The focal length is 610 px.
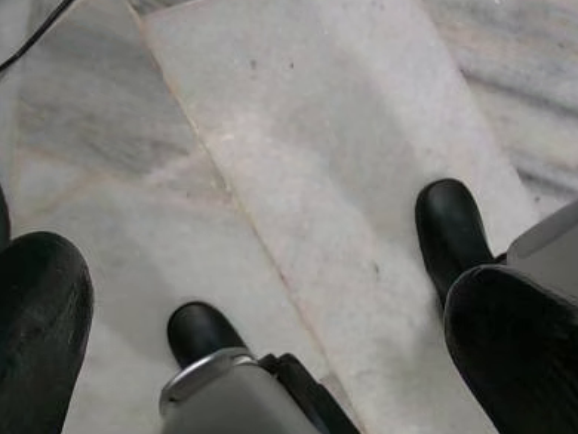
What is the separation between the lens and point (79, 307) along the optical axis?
0.09m

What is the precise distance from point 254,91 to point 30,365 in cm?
59.5

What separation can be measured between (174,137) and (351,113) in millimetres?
191

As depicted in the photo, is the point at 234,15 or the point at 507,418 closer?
the point at 507,418

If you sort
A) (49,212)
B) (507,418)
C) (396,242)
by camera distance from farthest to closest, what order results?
1. (396,242)
2. (49,212)
3. (507,418)

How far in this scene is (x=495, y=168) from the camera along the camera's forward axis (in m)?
0.69

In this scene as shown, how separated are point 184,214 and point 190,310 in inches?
3.92

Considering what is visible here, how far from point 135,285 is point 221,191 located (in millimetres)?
131

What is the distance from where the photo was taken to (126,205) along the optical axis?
0.61 metres

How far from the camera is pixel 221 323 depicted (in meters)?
0.60

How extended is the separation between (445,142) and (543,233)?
245 millimetres

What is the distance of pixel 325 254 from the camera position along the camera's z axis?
641mm

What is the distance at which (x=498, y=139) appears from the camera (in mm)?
688

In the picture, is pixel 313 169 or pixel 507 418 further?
pixel 313 169

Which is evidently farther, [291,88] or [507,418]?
[291,88]

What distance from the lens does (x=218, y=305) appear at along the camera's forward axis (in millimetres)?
616

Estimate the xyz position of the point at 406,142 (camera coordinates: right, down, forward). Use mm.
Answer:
(126, -79, 669)

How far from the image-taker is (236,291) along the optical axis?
2.036ft

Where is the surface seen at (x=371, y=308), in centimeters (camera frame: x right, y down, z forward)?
(8.7, 9.9, 64.4)

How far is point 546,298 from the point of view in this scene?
84 mm

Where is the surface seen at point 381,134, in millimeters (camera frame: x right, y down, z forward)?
(99, -88, 665)

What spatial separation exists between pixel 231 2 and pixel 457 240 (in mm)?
343

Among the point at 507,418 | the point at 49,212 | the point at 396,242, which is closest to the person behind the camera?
the point at 507,418
